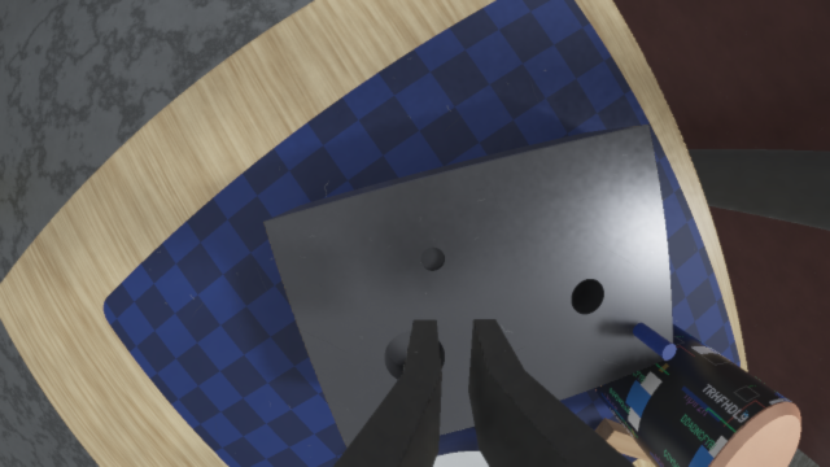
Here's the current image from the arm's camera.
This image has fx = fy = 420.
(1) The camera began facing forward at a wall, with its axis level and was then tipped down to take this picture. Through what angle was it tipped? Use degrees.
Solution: 80
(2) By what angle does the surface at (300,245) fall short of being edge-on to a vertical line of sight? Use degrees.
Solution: 90
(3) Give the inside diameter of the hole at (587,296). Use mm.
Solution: 16
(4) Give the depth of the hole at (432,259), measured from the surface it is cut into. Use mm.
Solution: 3
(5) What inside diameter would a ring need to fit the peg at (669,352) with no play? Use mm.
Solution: 7
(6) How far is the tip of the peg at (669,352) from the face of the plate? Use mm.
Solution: 25
